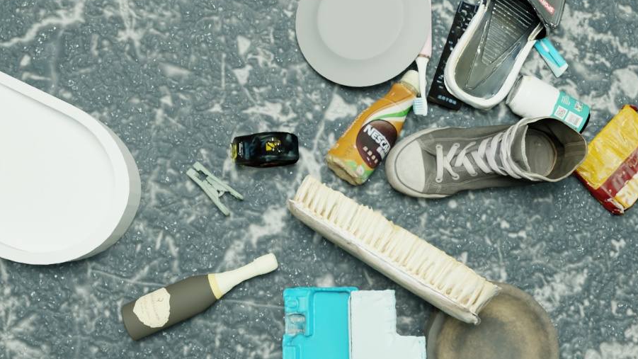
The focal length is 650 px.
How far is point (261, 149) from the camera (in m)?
0.783
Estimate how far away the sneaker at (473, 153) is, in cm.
79.7
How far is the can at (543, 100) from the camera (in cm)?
85.6
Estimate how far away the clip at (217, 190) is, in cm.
81.3
